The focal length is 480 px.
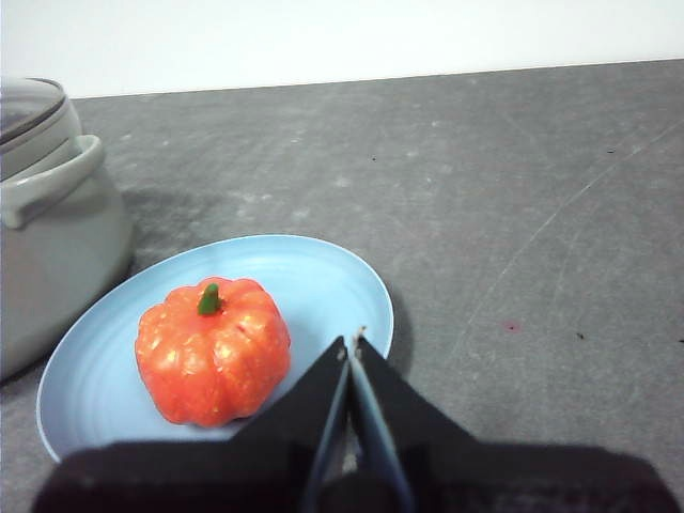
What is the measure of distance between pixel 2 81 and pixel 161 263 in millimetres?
194

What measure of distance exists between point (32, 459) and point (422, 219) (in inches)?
11.88

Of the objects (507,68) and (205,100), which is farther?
(205,100)

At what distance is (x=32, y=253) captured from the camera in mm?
275

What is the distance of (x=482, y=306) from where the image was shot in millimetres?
307

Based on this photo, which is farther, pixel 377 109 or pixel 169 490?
pixel 377 109

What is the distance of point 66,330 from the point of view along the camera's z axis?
30.5 cm

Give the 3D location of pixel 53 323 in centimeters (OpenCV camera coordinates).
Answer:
(-18.1, 4.1, 29.5)

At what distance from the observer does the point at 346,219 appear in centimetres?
41.3

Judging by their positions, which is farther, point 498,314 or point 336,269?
point 336,269

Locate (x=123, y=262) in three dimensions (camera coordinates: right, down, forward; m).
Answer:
(-0.165, 0.005, 0.351)

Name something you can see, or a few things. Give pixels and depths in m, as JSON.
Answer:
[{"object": "steamer", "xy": [48, 258], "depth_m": 0.283}, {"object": "orange-red pumpkin", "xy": [212, 351], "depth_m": 0.227}, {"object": "blue plate", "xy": [311, 278], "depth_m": 0.340}]

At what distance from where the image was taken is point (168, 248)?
1.351ft

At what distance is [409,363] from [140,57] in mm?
761

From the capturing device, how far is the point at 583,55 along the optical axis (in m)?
0.667

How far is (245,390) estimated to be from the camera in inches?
9.10

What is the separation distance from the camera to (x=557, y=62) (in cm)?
68.0

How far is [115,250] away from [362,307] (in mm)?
178
